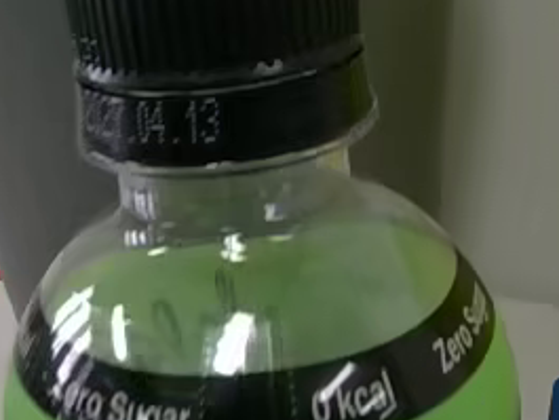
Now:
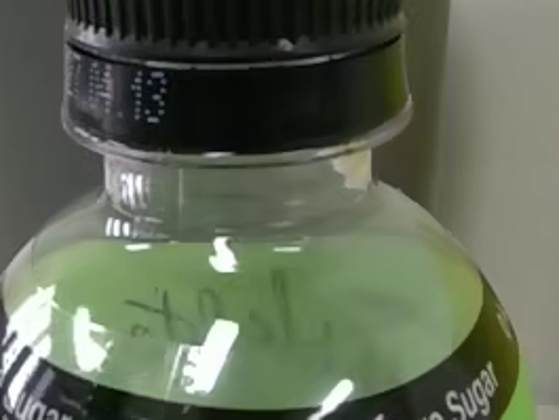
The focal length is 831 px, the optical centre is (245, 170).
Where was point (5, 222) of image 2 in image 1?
[15, 116]
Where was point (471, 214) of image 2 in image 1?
[490, 117]
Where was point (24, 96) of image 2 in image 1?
out of view
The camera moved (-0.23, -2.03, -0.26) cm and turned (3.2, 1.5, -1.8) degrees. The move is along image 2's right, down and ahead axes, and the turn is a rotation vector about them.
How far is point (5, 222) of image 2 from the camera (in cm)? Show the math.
Match in image 1: (15, 116)
Lens distortion: small
Corrected for the turn = (15, 116) rotated by (-3.2, -1.5, 1.8) degrees = (-7, 155)
Shift in y = 155 - 222 = -67 px
Pixels from centre = 155 - 170 = -15 px
Depth = (focal length * move down - pixels from centre * move ahead) / shift = (831 * (-2.03) - (-15) * (-0.26)) / (-67) = (-1686.93 - 3.9) / (-67) = -1690.83 / (-67) = 25.2 cm
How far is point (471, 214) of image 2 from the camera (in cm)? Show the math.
Match in image 1: (490, 117)
Lens distortion: small
Corrected for the turn = (490, 117) rotated by (-3.2, -1.5, 1.8) degrees = (467, 171)
Shift in y = 171 - 214 = -43 px
Pixels from centre = 171 - 170 = 1 px
Depth = (focal length * move down - pixels from centre * move ahead) / shift = (831 * (-2.03) - 1 * (-0.26)) / (-43) = (-1686.93 - (-0.26)) / (-43) = -1686.67 / (-43) = 39.2 cm
